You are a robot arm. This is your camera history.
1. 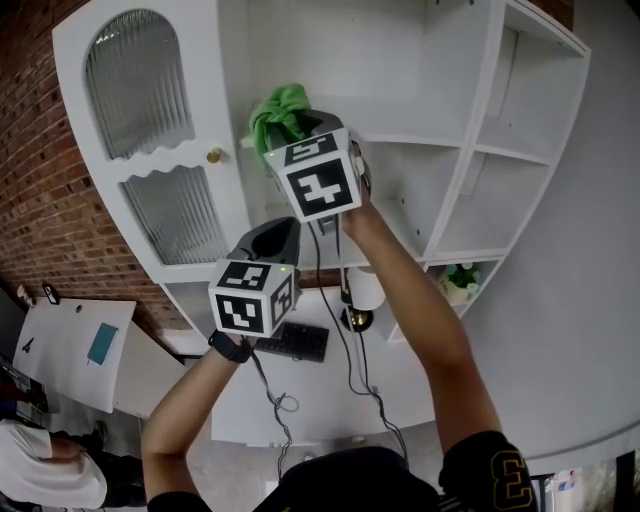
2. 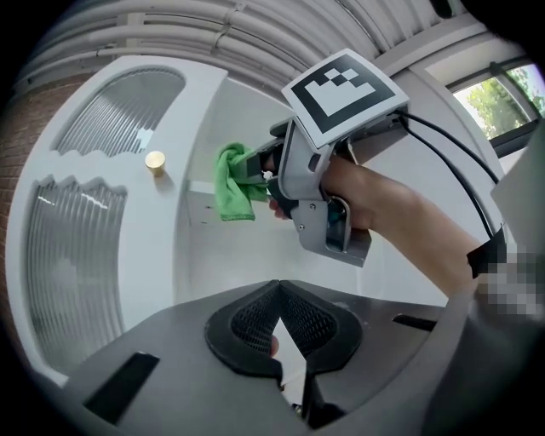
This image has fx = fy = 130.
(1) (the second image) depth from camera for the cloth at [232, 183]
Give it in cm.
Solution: ~14.5 cm
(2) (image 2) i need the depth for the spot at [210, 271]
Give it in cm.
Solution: ~32.5 cm
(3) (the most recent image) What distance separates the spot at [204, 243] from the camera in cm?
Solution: ~33.5 cm
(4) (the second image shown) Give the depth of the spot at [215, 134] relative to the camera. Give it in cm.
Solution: ~37.7 cm
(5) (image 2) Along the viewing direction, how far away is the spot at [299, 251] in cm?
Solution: ~50.0 cm
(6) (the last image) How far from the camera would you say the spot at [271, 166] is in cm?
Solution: ~11.7 cm
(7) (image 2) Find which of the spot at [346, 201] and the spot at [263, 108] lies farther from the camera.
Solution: The spot at [263, 108]
